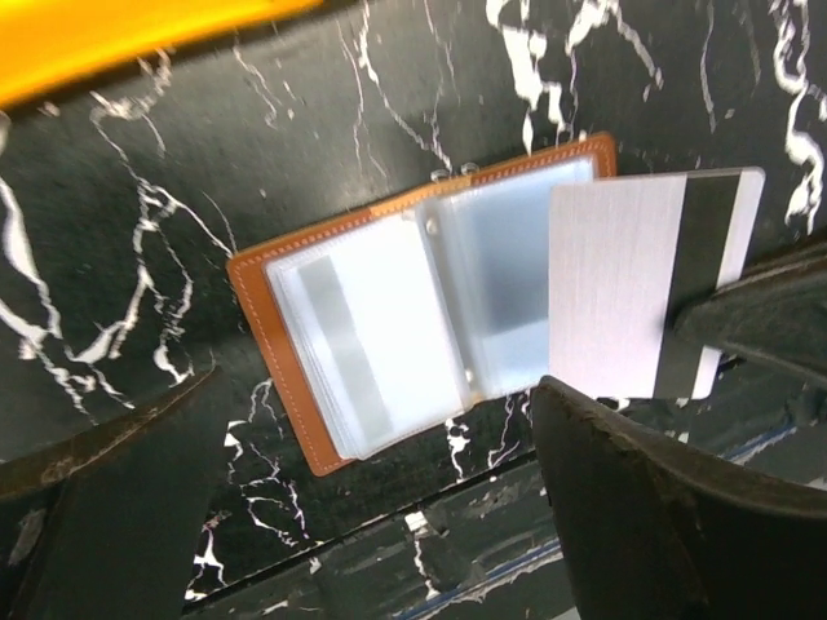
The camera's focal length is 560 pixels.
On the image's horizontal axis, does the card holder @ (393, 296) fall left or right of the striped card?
Left.
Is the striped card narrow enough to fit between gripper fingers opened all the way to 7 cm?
Yes.
